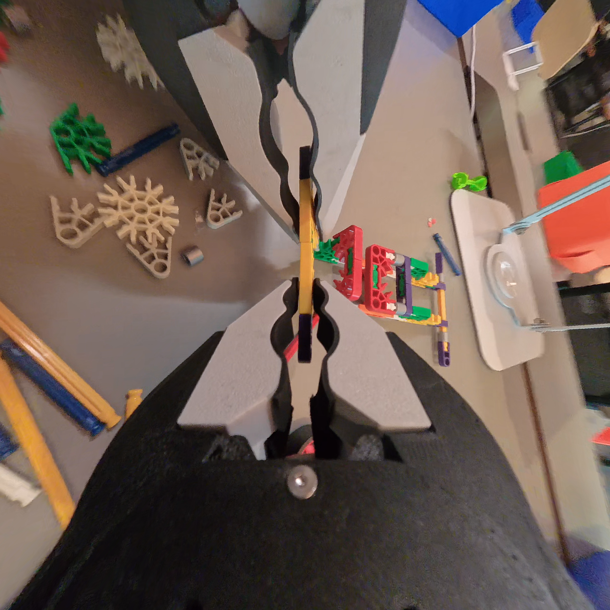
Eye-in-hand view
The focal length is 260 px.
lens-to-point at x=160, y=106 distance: 161 mm
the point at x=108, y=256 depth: 135 mm
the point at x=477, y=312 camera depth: 294 mm
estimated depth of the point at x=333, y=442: 159 mm
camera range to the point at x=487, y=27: 484 mm
